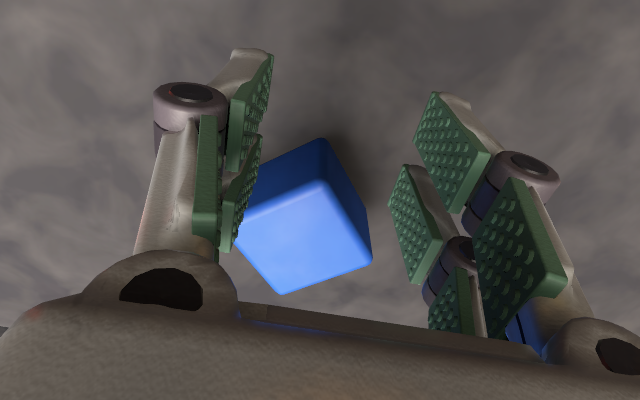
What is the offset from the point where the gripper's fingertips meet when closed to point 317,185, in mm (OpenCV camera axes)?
(-8, 8, 38)

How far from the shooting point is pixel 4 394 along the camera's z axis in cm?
2.7

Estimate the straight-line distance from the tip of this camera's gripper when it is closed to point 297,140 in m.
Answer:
0.083

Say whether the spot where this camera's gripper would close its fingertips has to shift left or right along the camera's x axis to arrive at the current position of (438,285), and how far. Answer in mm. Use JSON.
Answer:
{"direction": "right", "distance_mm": 29}

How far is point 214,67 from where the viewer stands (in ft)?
0.606

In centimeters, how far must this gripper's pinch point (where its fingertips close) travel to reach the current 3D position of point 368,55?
7.8

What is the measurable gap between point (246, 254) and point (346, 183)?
65mm

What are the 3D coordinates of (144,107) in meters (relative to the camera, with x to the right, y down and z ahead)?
(-0.093, -0.049, 0.197)

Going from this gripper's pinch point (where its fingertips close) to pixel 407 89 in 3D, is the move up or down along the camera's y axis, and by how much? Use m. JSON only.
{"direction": "up", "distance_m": 0.042}

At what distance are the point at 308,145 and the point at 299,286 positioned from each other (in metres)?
0.077

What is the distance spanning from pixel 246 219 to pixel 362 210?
71mm

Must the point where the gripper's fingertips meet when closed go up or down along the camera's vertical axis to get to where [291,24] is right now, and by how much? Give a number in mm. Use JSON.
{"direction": "up", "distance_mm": 67}

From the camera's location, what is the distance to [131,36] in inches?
6.97

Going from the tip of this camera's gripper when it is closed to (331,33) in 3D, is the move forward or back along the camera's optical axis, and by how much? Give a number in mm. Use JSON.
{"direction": "forward", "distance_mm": 47}

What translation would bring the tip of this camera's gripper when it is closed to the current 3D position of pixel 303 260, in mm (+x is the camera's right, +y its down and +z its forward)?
(-15, 46, 63)

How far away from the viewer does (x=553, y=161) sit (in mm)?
212

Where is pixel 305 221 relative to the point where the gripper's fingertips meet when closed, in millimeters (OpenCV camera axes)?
(-13, 25, 48)

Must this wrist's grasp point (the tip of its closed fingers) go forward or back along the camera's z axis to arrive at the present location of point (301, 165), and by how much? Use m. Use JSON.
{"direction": "forward", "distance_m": 0.057}

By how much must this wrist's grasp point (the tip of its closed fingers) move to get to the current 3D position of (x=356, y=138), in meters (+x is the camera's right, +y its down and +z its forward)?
(0.014, -0.020, 0.078)

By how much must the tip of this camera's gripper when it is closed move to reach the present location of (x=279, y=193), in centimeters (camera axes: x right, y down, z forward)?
(-2.5, 1.1, 4.5)
